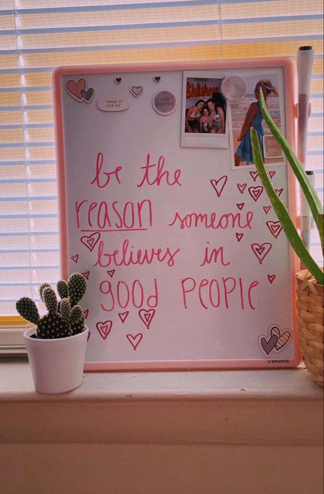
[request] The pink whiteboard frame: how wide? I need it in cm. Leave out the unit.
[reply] 27.1
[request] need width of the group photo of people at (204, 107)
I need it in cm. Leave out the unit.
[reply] 4.6
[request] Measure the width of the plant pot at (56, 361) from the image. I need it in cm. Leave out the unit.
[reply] 6.4
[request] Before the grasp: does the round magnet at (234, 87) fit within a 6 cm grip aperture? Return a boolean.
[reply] True
